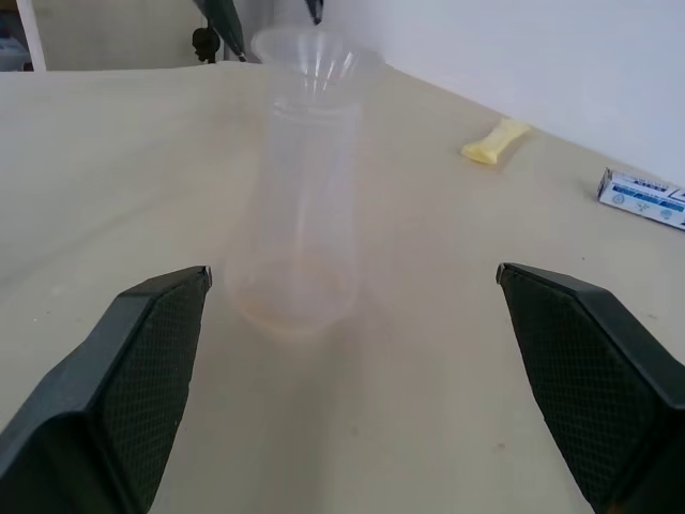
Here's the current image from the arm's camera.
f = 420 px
Find how much deeper pixel [505, 172] is than pixel [543, 304] in this image. [m] 0.450 m behind.
Work out how far pixel [593, 391] is from the camera's viewpoint. [m] Approximately 0.067 m.
Camera distance of pixel [584, 403]? [m] Its depth is about 0.069 m.
